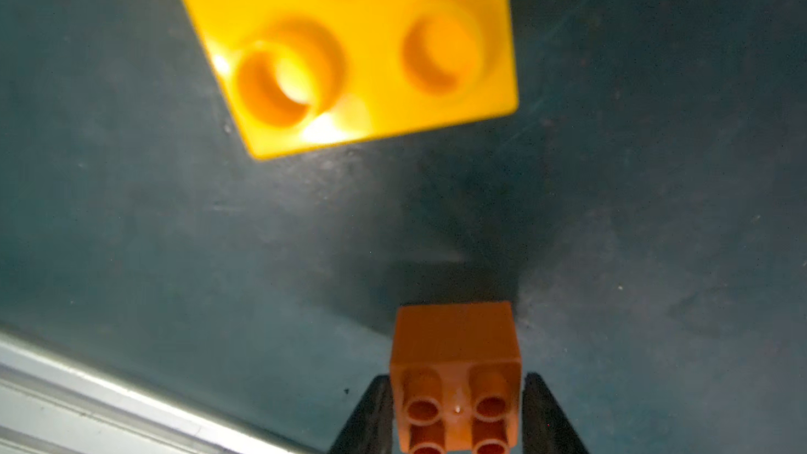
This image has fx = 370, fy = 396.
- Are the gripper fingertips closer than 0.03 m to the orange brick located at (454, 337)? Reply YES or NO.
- YES
